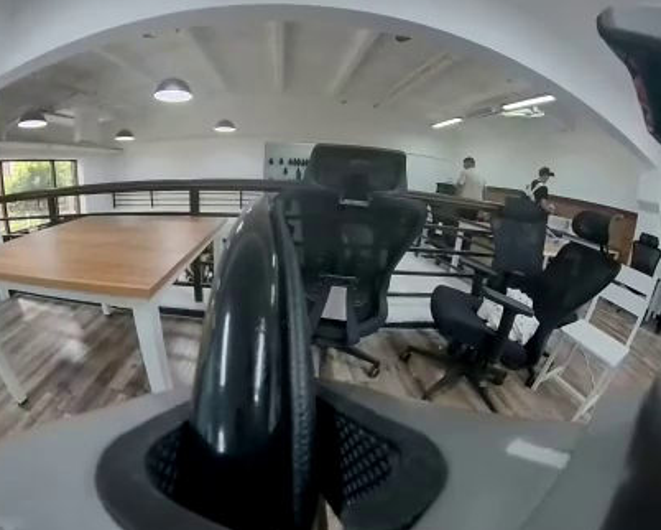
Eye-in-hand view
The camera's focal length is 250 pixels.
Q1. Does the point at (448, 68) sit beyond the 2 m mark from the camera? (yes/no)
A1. yes

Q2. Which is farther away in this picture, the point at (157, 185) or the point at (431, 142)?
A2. the point at (431, 142)

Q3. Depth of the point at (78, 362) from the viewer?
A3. approximately 0.90 m

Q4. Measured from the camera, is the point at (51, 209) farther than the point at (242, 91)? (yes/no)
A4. no

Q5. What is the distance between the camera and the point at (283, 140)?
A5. approximately 5.63 m

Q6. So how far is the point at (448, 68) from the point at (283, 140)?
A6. approximately 3.93 m

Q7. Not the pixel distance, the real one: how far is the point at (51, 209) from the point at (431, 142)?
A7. approximately 7.77 m

